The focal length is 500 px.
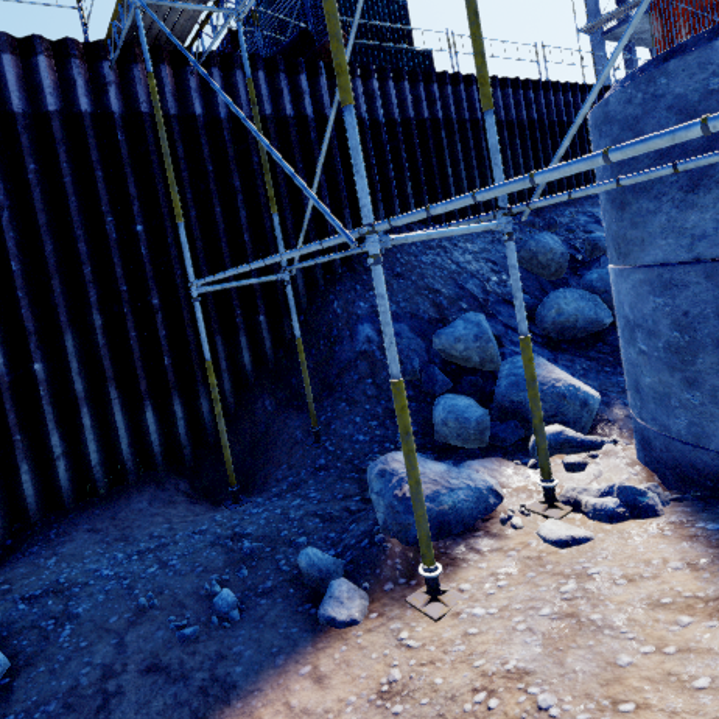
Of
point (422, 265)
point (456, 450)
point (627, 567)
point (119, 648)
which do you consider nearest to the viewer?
point (627, 567)

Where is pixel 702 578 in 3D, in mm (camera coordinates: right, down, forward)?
(1925, 1221, 3184)

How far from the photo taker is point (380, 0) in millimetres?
17606

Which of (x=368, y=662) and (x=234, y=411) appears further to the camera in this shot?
(x=234, y=411)

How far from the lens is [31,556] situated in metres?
6.71

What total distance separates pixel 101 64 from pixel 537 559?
943 cm

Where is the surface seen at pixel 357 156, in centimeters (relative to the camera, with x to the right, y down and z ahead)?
(-3, -142, 338)

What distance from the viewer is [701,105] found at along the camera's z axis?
144 inches

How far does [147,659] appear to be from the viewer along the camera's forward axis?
14.0 feet

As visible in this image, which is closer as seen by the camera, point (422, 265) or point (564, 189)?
point (422, 265)

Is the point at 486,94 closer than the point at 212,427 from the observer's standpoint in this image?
Yes

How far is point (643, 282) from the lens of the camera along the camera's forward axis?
14.9 feet

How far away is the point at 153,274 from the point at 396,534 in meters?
6.21

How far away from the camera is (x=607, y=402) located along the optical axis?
23.7ft

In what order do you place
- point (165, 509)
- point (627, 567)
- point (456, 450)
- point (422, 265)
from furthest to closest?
point (422, 265) > point (165, 509) > point (456, 450) > point (627, 567)

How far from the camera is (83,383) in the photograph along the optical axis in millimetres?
7837

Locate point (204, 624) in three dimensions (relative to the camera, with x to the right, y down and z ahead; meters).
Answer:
(-1.42, 2.36, 4.57)

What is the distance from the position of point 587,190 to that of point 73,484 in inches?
324

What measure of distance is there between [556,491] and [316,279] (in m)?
6.71

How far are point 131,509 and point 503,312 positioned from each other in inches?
305

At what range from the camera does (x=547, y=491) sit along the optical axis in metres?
4.75

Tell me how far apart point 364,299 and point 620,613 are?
7.78 metres

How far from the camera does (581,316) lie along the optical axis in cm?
987
